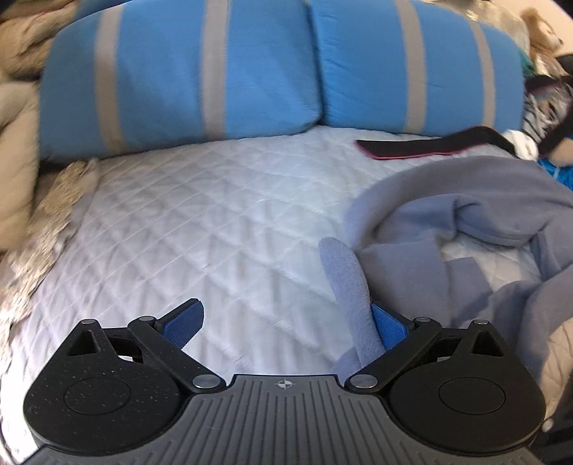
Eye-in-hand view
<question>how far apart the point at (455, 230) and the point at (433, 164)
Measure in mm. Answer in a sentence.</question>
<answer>Between the point at (455, 230) and the point at (433, 164), the distance is 88 mm.</answer>
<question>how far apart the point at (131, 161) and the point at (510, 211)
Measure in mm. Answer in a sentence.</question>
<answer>Between the point at (131, 161) and the point at (510, 211), the distance is 640 mm.</answer>
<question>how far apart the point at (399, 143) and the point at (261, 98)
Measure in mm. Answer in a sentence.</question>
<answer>Between the point at (399, 143) and the point at (261, 98), the distance is 261 mm.</answer>
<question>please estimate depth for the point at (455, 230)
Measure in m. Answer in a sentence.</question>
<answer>From the lens, the point at (455, 230) is about 0.28 m away.</answer>
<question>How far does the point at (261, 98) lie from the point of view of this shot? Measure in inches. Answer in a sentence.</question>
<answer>Along the camera's viewing axis, the point at (261, 98) is 17 in out.</answer>
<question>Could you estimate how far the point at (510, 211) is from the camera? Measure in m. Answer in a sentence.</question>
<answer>Measured from the camera, the point at (510, 211) is 0.28 m away.</answer>
